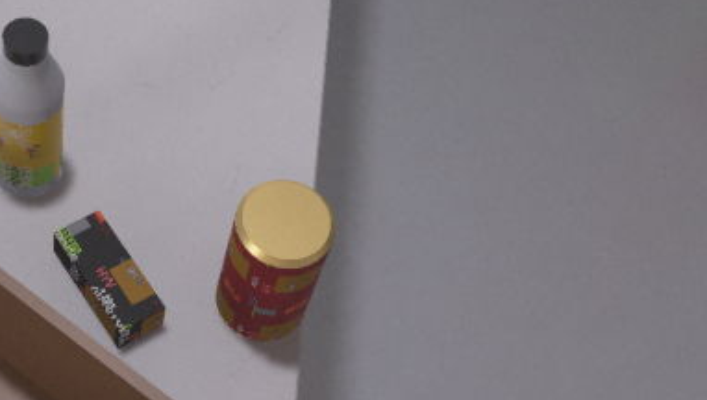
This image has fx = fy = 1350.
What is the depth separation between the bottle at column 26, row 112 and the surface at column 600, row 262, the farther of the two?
104.9 cm
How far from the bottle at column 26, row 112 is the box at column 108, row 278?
13.1 cm
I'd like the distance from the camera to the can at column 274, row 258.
86.2 cm
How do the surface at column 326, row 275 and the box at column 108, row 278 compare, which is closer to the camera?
the box at column 108, row 278
